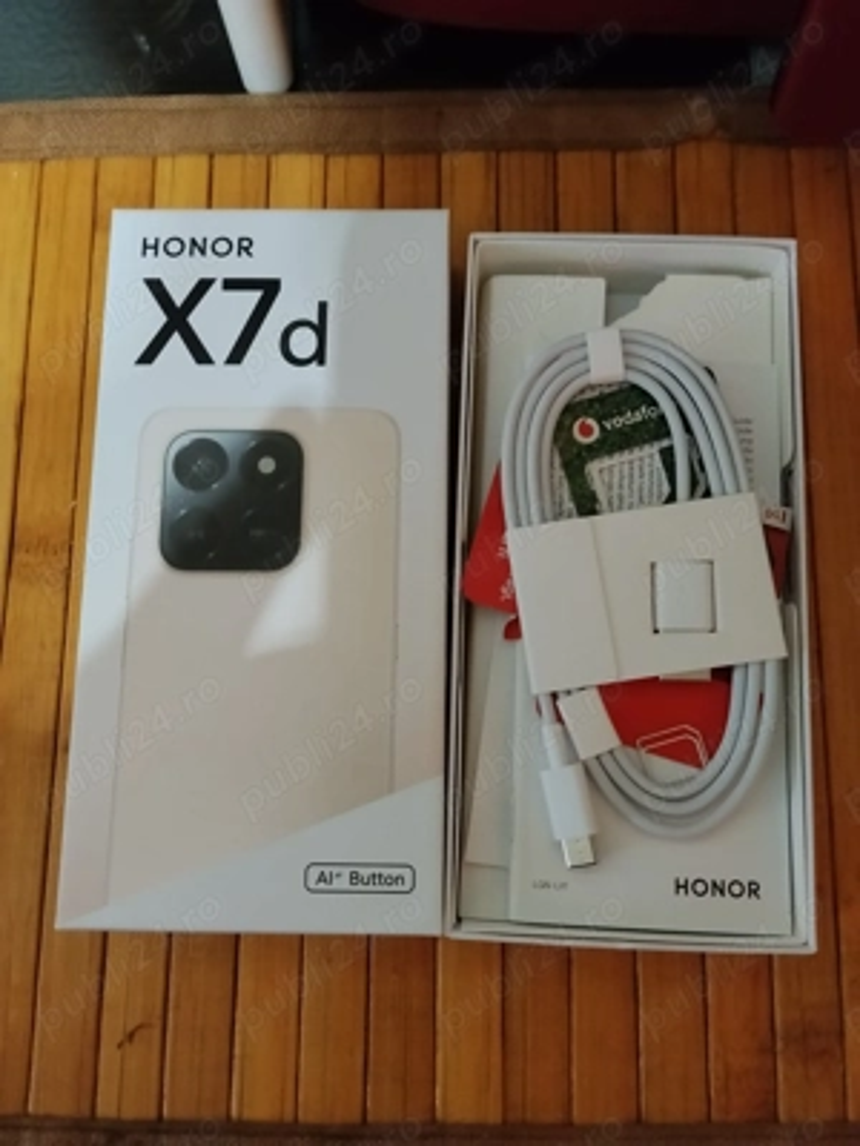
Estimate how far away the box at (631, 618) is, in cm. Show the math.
Edge pixels: (631, 234), (631, 948)
Actual size ≈ 19.0 cm
Size in pixels = 948 - 234 = 714 px
Focal length ≈ 960 px
Depth = focal length × actual size / size in pixels = 960 × 19.0 / 714 = 25.5 cm
